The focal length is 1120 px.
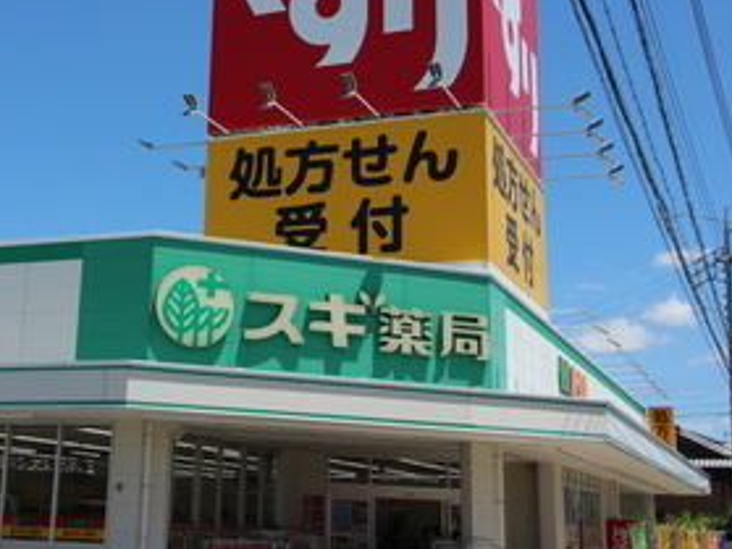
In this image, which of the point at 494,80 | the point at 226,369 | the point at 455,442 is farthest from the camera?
the point at 494,80

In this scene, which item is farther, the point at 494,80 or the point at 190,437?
the point at 494,80

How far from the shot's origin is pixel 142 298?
1632 cm

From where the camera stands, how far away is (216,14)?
24336 millimetres

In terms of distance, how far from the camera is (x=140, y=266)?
1645 centimetres

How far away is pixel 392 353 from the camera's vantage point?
1733 centimetres

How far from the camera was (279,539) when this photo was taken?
20148 millimetres

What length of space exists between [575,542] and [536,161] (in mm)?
8349

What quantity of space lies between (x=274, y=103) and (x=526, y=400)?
8541 millimetres

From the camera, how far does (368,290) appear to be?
1742cm

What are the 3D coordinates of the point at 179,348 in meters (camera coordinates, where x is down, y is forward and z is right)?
(1.07, 16.23, -2.72)

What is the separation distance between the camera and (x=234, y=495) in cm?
1994

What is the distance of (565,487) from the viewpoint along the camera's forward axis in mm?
23999

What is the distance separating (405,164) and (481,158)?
1.49 metres

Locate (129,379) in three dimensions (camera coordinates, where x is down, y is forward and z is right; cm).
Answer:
(143, 1513, -322)

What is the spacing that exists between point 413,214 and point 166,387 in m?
7.36

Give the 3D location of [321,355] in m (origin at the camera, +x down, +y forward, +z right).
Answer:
(1.21, 16.95, -0.68)

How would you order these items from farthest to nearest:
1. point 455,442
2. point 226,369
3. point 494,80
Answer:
1. point 494,80
2. point 455,442
3. point 226,369

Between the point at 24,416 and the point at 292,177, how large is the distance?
811cm

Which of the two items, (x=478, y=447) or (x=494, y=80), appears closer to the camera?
(x=478, y=447)

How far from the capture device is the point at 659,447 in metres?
24.5

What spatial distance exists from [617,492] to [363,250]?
541 inches
